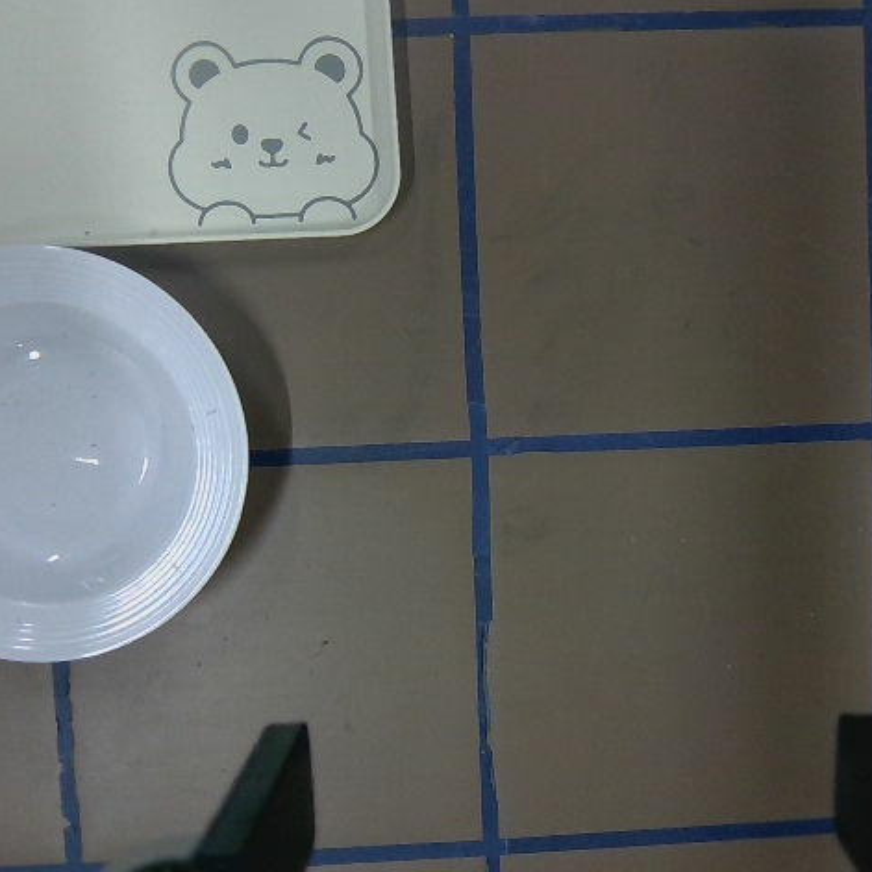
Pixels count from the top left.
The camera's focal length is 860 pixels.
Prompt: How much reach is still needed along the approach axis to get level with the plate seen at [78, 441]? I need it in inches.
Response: 12.9

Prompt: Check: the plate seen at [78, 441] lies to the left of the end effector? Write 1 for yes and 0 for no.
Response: 1

